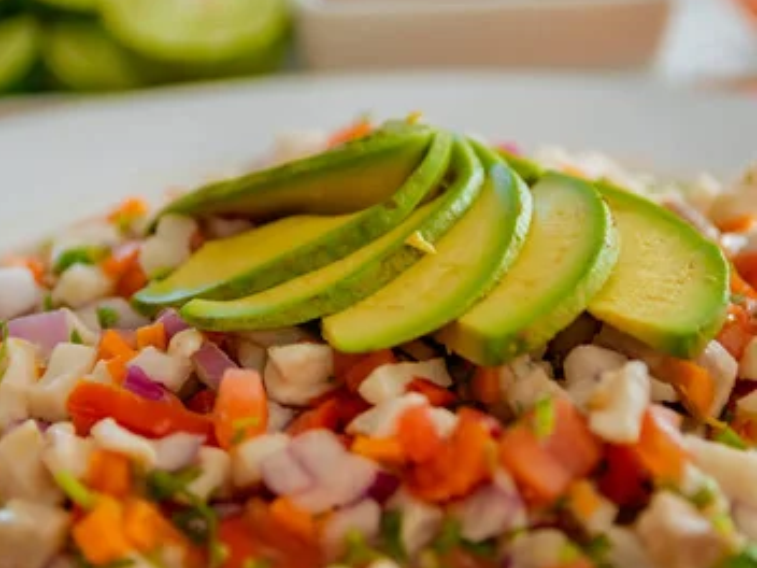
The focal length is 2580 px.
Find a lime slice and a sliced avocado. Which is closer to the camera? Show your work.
Lime slice: pixel (198, 13), depth ≈ 60.5 cm
Sliced avocado: pixel (304, 248), depth ≈ 44.0 cm
Compare the depths: 44.0 < 60.5
Answer: sliced avocado
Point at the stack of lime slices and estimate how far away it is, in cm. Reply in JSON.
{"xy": [106, 13], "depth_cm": 60.3}
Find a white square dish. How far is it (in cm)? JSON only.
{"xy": [474, 5], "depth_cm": 58.9}
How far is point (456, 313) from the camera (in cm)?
42.4
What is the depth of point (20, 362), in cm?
43.6
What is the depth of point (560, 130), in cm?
54.4
